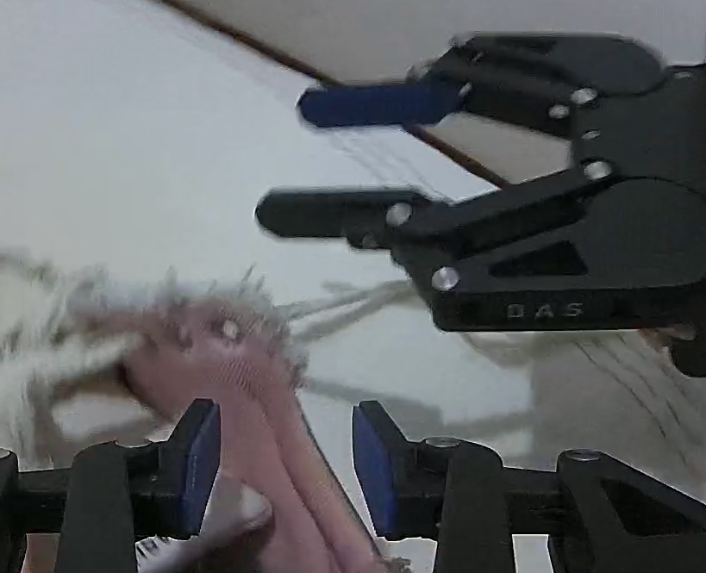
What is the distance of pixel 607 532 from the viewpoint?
2.93 inches

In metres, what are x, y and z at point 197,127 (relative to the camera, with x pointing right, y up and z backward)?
(-0.125, 0.130, -0.504)

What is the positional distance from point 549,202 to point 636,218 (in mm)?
25

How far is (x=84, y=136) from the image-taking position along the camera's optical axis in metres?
0.48

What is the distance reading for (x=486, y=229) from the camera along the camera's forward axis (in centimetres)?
17.2

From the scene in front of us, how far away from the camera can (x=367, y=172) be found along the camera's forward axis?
1.586 ft

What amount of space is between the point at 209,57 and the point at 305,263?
0.31m

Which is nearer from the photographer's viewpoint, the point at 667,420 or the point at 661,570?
the point at 661,570

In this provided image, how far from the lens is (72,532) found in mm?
71

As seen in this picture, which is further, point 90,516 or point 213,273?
point 213,273

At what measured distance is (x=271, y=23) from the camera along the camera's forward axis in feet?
5.29

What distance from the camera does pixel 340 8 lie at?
1430 millimetres

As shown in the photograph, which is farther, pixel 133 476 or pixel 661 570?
pixel 133 476

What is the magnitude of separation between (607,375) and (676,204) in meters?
0.23

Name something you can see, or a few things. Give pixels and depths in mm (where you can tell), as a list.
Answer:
- white bed (59,114): 499 mm
- pink shoe (274,450)

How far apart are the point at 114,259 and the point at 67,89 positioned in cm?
24.3

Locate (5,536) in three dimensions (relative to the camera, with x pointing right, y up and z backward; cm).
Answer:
(-4.8, -3.6, -7.6)

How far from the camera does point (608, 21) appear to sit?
101.2 centimetres
